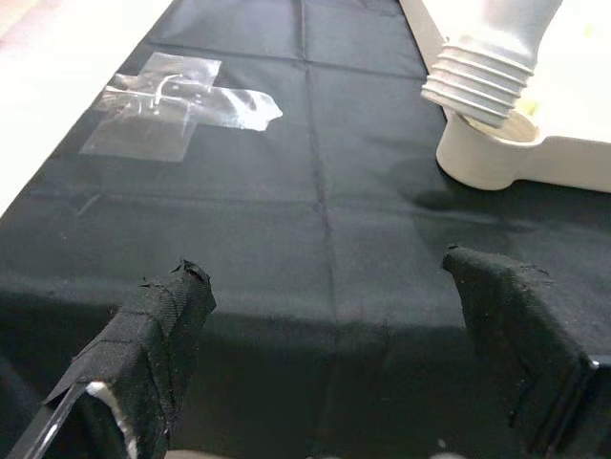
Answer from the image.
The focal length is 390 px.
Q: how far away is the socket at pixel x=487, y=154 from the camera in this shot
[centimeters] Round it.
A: 23 centimeters
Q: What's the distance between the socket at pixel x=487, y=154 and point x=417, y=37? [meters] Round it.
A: 0.27 meters
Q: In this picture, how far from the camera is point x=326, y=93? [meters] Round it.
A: 0.32 meters
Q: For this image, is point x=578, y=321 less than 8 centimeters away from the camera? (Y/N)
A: Y
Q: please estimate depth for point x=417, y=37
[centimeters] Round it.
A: 44 centimeters
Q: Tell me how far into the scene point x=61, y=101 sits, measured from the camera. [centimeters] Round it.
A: 26 centimeters
